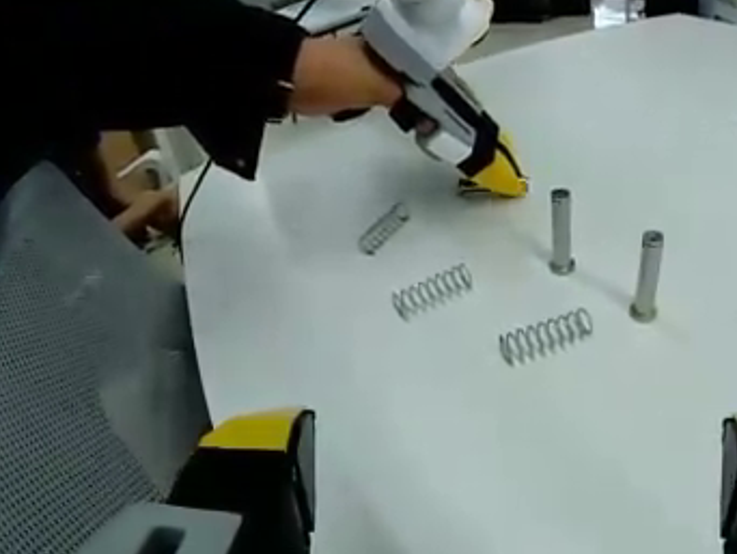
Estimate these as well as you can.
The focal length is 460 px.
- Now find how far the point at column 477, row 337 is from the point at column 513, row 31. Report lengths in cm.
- Around 444.7 centimetres.
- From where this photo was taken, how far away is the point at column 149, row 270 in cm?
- Around 37.5 centimetres.
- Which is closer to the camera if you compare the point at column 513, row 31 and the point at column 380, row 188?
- The point at column 380, row 188.
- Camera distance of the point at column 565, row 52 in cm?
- Around 66.6 centimetres.
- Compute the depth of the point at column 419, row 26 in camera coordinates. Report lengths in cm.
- Around 25.2 centimetres.
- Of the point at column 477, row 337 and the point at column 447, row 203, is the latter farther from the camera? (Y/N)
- Y.
